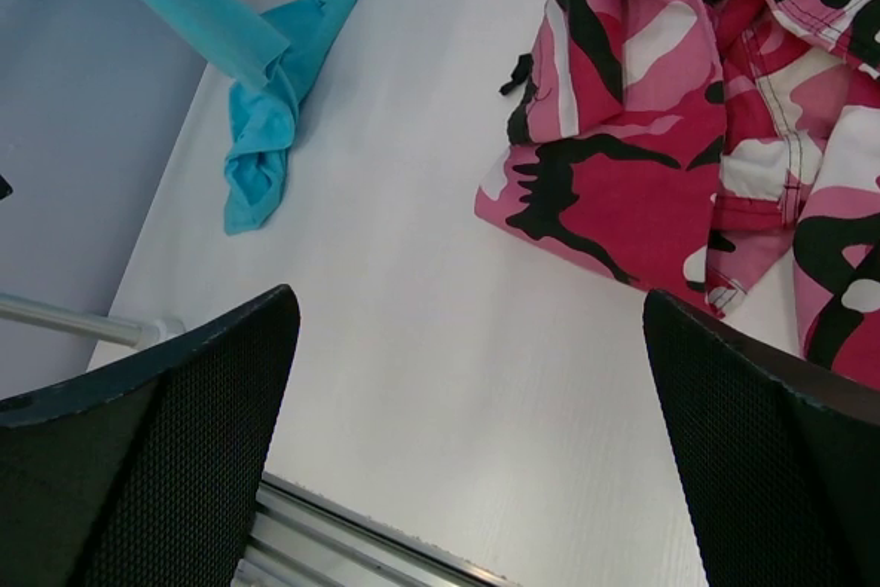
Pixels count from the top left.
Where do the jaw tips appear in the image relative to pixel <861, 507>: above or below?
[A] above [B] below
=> [A] above
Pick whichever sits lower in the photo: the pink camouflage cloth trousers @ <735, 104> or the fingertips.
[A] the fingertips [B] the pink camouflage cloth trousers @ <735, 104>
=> [A] the fingertips
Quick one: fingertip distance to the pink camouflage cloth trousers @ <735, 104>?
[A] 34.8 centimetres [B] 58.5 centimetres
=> [A] 34.8 centimetres
